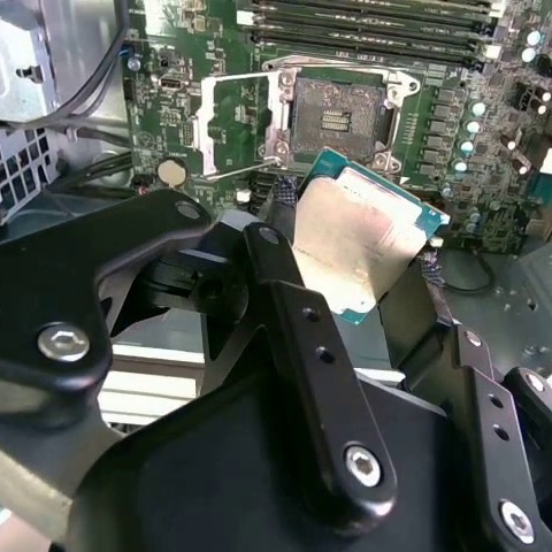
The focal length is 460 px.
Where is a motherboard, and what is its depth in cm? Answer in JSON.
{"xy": [436, 92], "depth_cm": 29.8}
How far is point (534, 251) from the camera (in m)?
0.31
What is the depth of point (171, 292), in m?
0.10
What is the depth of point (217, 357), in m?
0.10
